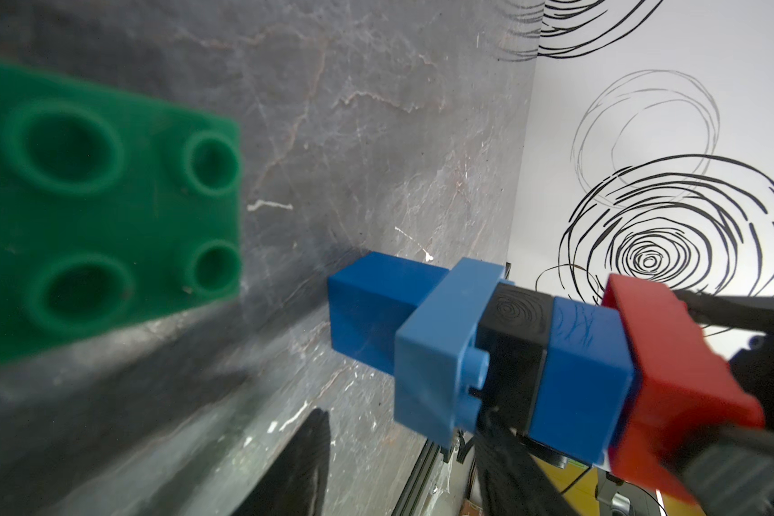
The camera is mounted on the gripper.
How far is the light blue brick @ (439, 351) from my fingertips?
[1] 9 mm
[2] 17 mm
[3] 32 mm
=> 3
